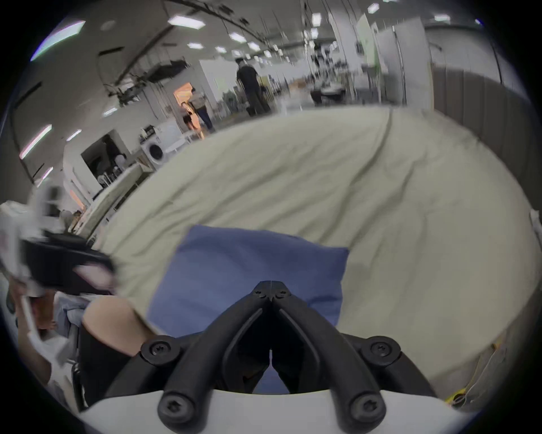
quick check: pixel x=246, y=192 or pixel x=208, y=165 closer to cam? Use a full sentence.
Comparing pixel x=246, y=192 with pixel x=208, y=165, the nearer to the camera is pixel x=246, y=192.
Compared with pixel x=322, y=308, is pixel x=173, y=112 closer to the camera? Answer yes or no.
No
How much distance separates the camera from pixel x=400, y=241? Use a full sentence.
From the look of it, pixel x=400, y=241 is 6.4 in from the camera.
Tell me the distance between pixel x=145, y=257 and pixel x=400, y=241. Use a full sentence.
The distance of pixel x=145, y=257 from pixel x=400, y=241 is about 18.7 in.
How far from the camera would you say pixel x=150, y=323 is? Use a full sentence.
From the lens, pixel x=150, y=323 is about 6.8 in away.
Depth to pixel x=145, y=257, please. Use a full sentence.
Along the camera's viewing axis, pixel x=145, y=257 is 11.2 in out.
